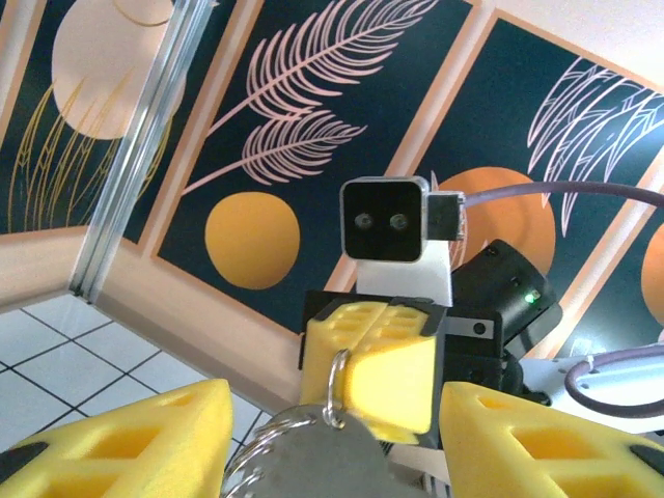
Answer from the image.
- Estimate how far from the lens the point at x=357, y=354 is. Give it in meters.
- 0.134 meters
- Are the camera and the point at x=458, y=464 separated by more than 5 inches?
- No
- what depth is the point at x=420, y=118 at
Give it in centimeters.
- 65.8 centimeters
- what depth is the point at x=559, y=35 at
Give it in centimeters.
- 60.8 centimeters
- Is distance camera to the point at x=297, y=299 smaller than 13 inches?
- No
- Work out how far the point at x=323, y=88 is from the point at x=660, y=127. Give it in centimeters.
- 51.5 centimeters
